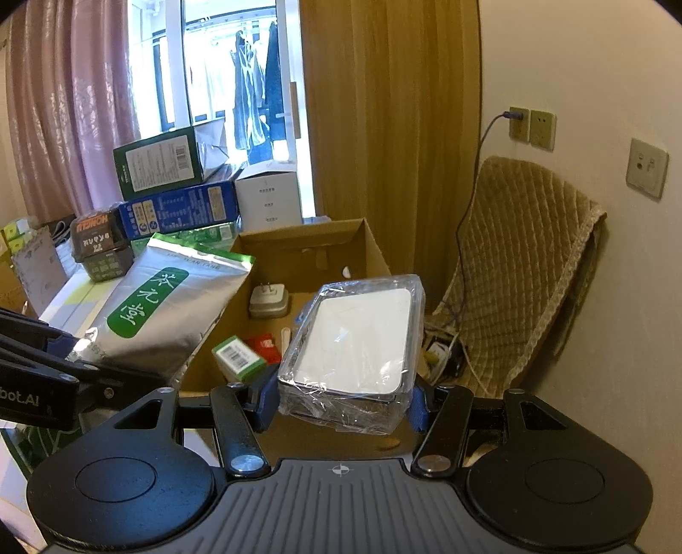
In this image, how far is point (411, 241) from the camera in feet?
3.09

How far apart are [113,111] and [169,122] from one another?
36.1 centimetres

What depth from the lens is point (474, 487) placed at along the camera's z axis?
0.155 ft

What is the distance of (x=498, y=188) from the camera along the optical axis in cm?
68.8

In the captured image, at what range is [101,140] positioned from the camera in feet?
3.88

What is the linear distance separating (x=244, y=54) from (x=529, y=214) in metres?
2.03

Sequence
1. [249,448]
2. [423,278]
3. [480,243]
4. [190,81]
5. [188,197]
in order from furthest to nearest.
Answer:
[190,81] → [423,278] → [480,243] → [188,197] → [249,448]

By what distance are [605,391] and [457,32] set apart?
0.94 m

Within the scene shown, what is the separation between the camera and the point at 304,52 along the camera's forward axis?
0.59m

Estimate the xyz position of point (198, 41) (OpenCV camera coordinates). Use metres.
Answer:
(-0.868, -1.544, 1.344)

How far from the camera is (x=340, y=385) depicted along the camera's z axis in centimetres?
12.0

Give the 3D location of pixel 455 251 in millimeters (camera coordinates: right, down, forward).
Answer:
(371, -139, 983)

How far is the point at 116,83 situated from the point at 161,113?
0.35 meters

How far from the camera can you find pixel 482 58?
642mm

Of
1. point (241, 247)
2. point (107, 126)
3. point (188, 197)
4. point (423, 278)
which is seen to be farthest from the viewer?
point (107, 126)

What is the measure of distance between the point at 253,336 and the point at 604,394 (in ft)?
2.27

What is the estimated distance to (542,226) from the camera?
0.55 metres

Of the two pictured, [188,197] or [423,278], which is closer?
[188,197]

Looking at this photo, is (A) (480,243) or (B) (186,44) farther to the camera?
(B) (186,44)

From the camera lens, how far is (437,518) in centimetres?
4.2

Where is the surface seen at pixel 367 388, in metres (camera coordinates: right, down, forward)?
(0.010, 0.035, 0.116)

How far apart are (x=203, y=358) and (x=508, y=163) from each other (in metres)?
0.74

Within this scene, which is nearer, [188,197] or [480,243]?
[188,197]
